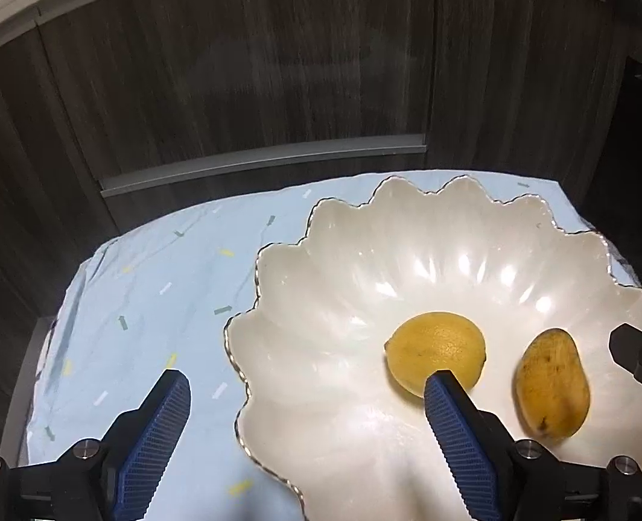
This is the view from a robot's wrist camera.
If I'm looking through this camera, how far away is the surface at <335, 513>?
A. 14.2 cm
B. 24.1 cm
A
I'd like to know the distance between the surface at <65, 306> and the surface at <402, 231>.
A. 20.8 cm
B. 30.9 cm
B
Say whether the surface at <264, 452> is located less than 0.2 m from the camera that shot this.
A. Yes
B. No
A
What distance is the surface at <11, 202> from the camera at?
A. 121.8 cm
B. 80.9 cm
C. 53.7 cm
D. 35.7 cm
C
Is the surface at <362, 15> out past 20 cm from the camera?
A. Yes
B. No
A
